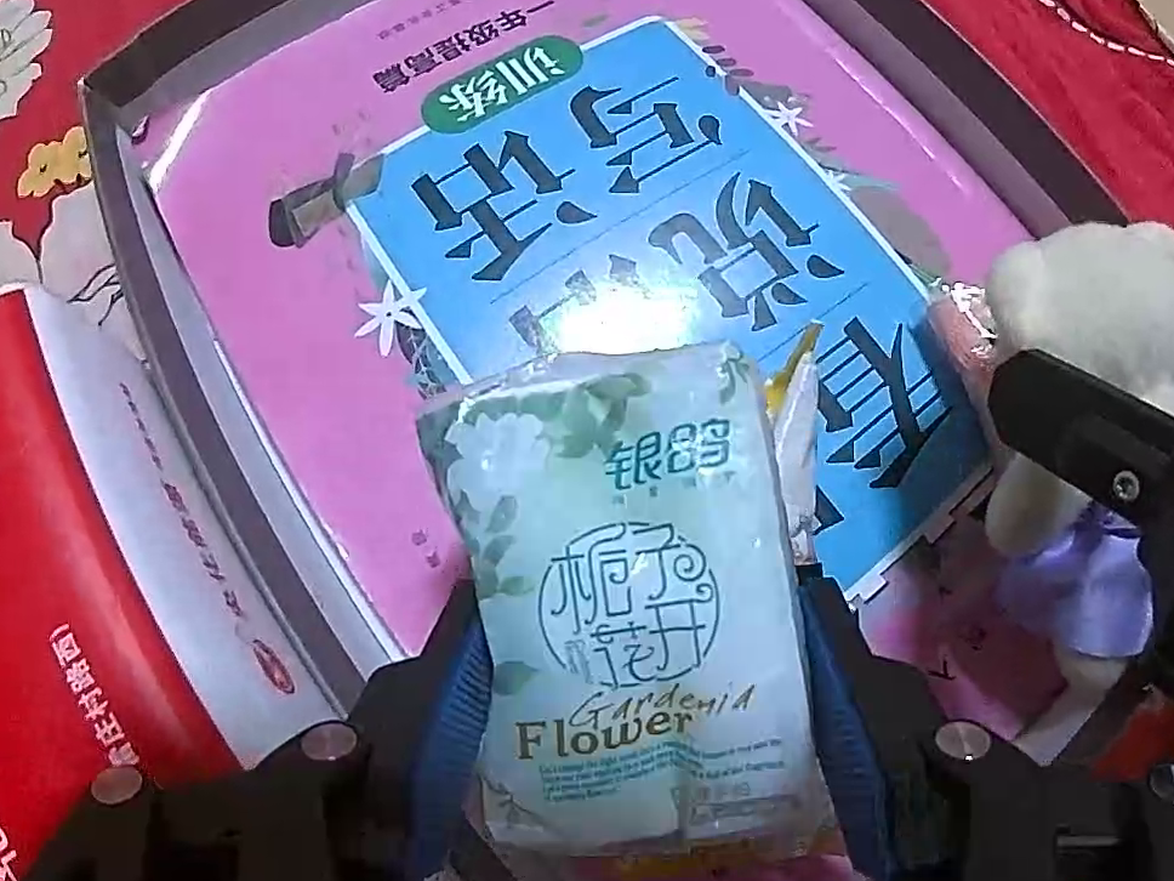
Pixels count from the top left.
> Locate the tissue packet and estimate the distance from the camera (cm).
<633, 601>, 9.5 cm
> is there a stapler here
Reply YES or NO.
NO
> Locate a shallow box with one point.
<108, 126>
